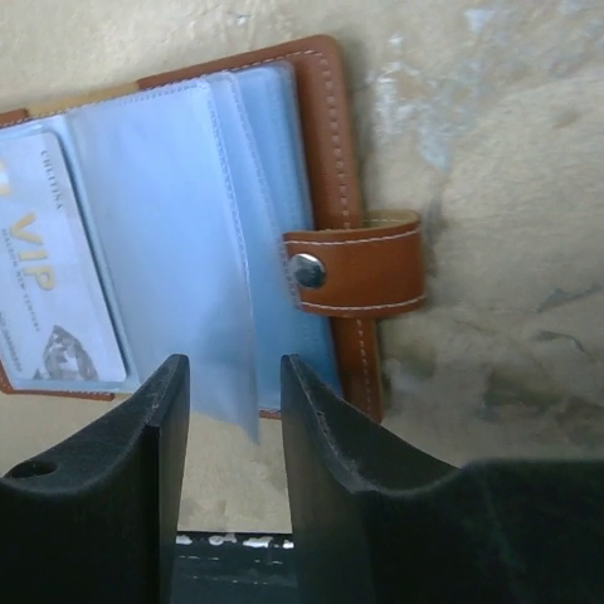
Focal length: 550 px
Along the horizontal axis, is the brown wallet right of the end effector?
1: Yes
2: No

1

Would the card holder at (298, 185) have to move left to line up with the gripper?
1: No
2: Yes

2

